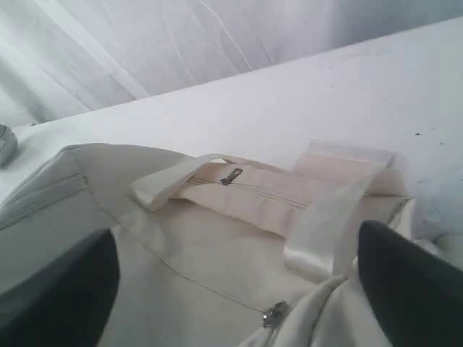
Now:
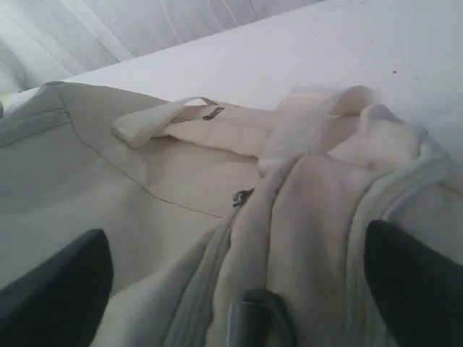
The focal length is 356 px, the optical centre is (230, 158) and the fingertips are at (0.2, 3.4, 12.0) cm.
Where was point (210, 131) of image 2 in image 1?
[229, 199]
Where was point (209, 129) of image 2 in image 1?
[228, 197]
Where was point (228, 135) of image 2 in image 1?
[249, 206]
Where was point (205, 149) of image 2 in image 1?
[224, 217]
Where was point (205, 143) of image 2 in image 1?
[225, 212]
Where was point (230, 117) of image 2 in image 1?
[250, 183]
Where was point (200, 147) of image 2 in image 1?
[218, 214]
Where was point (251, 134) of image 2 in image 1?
[273, 207]
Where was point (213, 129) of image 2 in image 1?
[232, 197]
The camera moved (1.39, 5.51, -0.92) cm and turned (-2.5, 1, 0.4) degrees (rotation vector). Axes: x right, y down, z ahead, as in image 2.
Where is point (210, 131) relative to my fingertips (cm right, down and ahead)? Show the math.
In image 1: (229, 199)
Lens distortion: small
Corrected for the turn = (229, 199) rotated by (2.5, -1, -0.4) degrees = (223, 183)
Disparity in y = 183 - 131 = 52 px
Pixels from centre = 183 - 158 = 25 px
Depth = (focal length * move down - pixels from centre * move ahead) / disparity = (356 * 5.51 - 25 * (-0.92)) / 52 = (1961.56 - (-23)) / 52 = 1984.56 / 52 = 38.2 cm
Right of the camera = (x - centre x) * depth / focal length = (210 - 230) * 38.2 / 356 = -2.1 cm
Down from the camera = (y - centre y) * depth / focal length = (131 - 158) * 38.2 / 356 = -2.9 cm
Offset = (right, down, depth) - fingertips = (-2.1, -2.9, 38.2) - (0.2, 3.4, 12.0) = (-2.3, -6.3, 26.2) cm
If I closed now, would that point be between the fingertips? no
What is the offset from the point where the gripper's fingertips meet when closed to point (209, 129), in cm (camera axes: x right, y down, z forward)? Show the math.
In image 1: (228, 197)
Lens distortion: small
Corrected for the turn = (228, 197) rotated by (2.5, -1, -0.4) degrees = (222, 181)
Disparity in y = 181 - 129 = 52 px
Pixels from centre = 181 - 158 = 23 px
Depth = (focal length * move down - pixels from centre * move ahead) / disparity = (356 * 5.51 - 23 * (-0.92)) / 52 = (1961.56 - (-21.16)) / 52 = 1982.72 / 52 = 38.1 cm
Right of the camera = (x - centre x) * depth / focal length = (209 - 230) * 38.1 / 356 = -2.2 cm
Down from the camera = (y - centre y) * depth / focal length = (129 - 158) * 38.1 / 356 = -3.1 cm
Offset = (right, down, depth) - fingertips = (-2.2, -3.1, 38.1) - (0.2, 3.4, 12.0) = (-2.4, -6.5, 26.1) cm
If I closed now, would that point be between the fingertips? no
